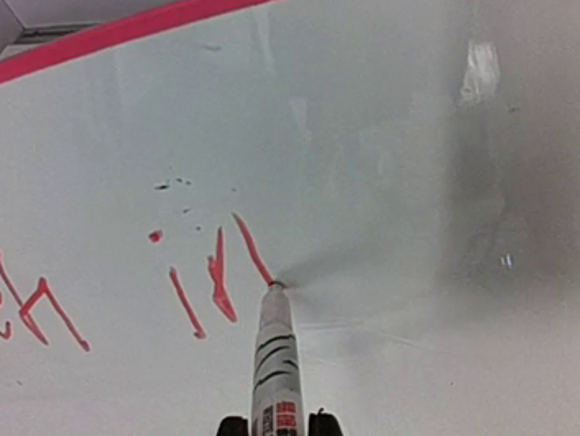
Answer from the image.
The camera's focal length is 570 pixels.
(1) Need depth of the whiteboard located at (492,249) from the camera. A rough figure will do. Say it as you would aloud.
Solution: six inches
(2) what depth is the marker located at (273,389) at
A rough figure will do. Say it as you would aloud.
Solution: four inches
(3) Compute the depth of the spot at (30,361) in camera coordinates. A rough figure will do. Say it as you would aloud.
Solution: eight inches
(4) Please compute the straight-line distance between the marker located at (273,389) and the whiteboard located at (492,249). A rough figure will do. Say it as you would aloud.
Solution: three inches
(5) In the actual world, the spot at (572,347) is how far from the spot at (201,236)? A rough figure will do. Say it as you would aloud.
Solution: five inches
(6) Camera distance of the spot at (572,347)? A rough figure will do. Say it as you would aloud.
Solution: seven inches
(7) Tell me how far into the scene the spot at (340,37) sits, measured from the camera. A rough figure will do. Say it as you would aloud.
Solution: five inches
